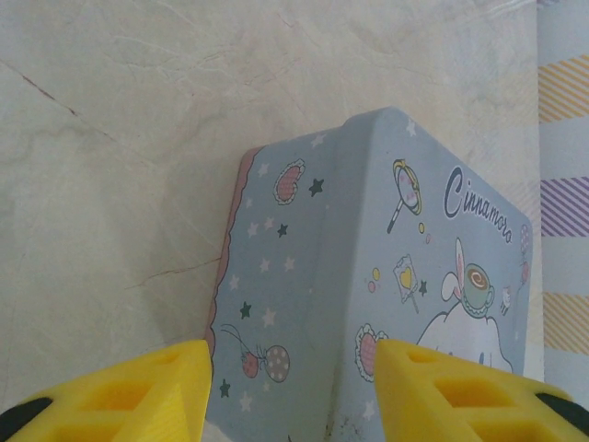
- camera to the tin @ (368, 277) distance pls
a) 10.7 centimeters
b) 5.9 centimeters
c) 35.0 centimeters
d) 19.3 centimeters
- a)
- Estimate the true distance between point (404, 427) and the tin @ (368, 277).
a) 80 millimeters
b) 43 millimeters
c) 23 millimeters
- b)
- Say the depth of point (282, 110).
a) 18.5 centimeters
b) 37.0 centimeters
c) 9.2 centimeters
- a)
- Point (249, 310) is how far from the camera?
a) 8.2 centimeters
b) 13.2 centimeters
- b)
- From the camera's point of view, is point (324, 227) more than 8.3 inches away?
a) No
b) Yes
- a)
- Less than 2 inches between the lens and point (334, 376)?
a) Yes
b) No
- b)
